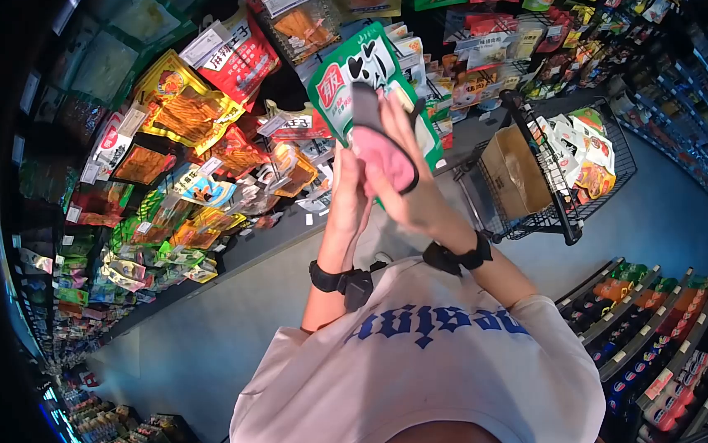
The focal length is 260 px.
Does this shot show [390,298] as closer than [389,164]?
No

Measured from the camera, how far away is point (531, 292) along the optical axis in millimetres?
343

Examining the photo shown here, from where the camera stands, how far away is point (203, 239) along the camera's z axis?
115.4 centimetres

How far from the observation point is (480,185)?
1.45 metres

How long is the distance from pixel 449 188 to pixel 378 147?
1.34 metres

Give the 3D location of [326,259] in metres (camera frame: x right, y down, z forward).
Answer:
(-0.037, 0.049, 0.333)

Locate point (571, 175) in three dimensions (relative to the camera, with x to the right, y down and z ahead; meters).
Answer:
(0.783, -0.172, 0.666)

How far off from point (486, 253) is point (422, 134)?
0.659 ft

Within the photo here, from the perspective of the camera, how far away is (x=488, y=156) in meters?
0.83

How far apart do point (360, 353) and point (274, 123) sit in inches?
20.27

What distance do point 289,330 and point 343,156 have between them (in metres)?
0.29

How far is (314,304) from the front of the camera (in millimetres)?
377

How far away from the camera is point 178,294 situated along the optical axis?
1.78m

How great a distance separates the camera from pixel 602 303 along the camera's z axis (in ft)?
2.73

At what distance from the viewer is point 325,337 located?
33.3 centimetres

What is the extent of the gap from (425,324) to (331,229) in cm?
16.4

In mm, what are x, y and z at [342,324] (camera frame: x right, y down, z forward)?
(-21, 157, 369)

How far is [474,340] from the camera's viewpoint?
230 millimetres

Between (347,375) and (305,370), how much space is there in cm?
5.7
